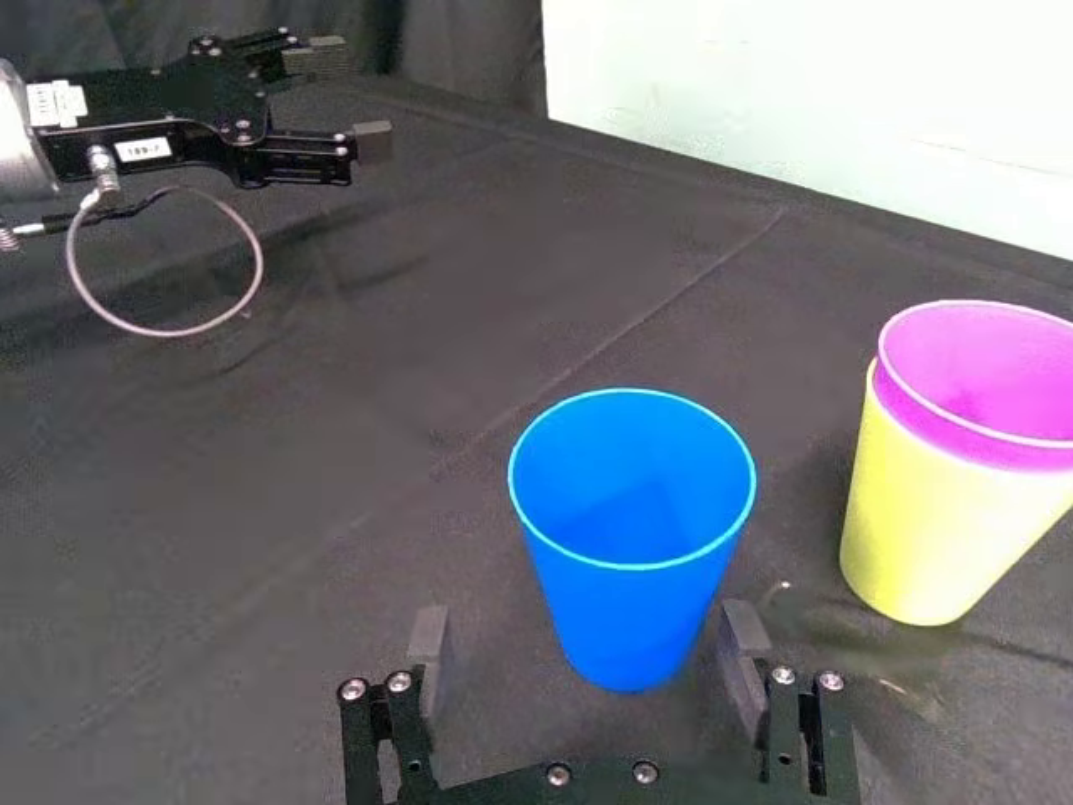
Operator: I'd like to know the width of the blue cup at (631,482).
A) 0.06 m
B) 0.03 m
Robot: A
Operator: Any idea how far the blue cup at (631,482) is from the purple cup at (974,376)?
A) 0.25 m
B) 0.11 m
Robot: B
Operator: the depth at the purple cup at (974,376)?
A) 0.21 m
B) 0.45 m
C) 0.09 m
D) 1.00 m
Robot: A
